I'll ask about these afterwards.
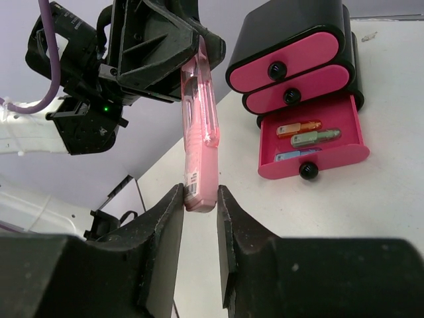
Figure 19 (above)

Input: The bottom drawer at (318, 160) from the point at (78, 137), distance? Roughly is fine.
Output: 14 inches
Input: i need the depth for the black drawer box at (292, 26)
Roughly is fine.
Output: 15 inches
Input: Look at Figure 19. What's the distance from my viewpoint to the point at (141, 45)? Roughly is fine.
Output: 8 inches
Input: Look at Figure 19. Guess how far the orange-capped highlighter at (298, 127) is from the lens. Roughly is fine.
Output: 19 inches
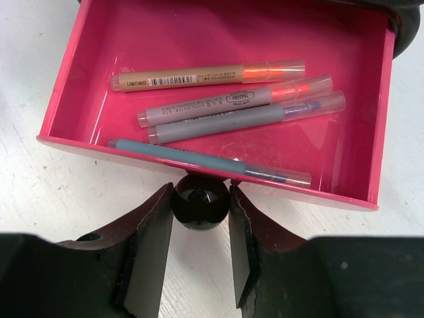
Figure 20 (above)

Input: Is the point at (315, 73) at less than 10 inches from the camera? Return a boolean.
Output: True
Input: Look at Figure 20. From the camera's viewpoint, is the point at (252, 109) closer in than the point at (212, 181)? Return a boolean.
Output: False
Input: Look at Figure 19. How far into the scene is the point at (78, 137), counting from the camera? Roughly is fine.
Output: 13 inches
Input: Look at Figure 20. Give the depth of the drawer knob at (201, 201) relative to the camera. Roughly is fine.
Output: 5 inches
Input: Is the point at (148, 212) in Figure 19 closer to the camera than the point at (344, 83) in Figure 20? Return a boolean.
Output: True
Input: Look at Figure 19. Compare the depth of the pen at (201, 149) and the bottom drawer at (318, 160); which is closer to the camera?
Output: The pen
